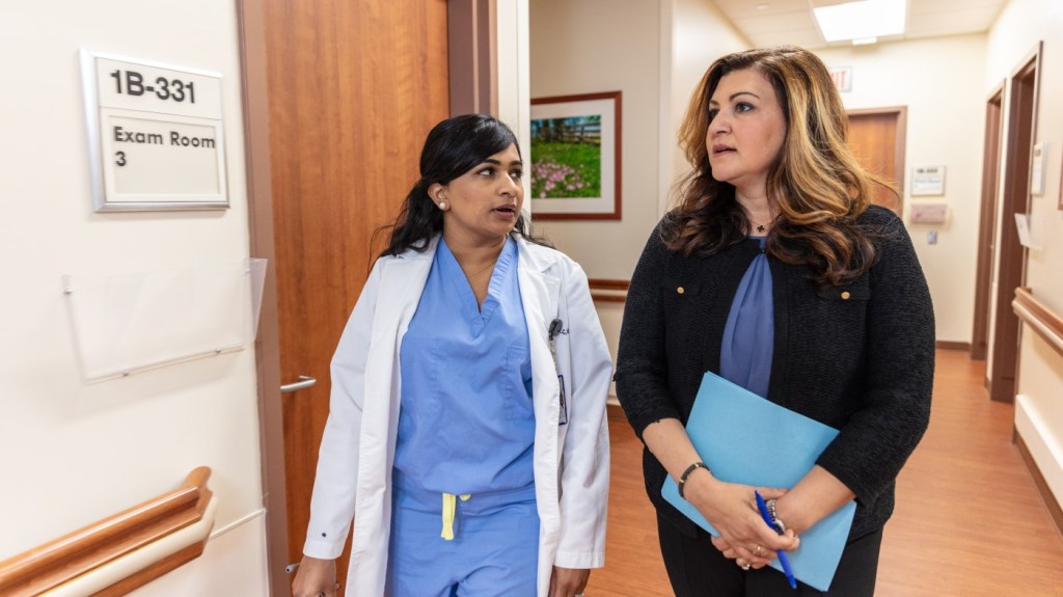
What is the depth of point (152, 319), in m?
1.313
